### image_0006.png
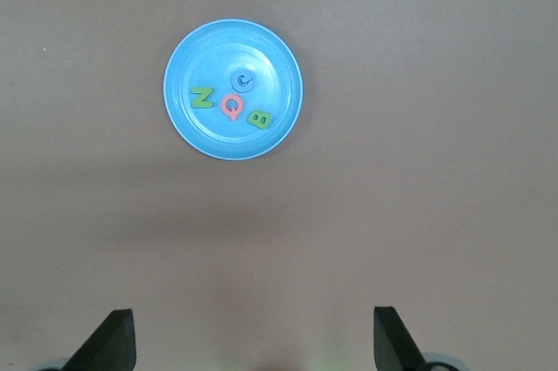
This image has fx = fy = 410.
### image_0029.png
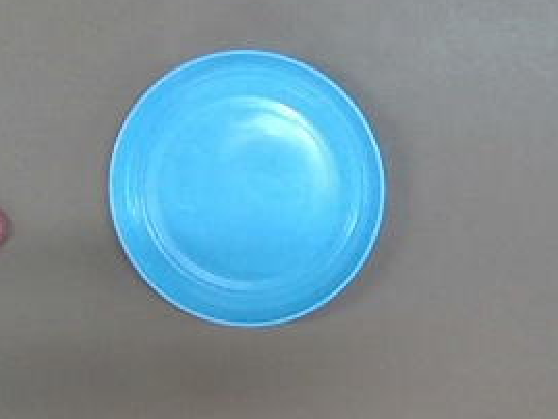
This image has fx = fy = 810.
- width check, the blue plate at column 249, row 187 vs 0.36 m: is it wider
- nope
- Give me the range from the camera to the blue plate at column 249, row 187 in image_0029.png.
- 0.596 m
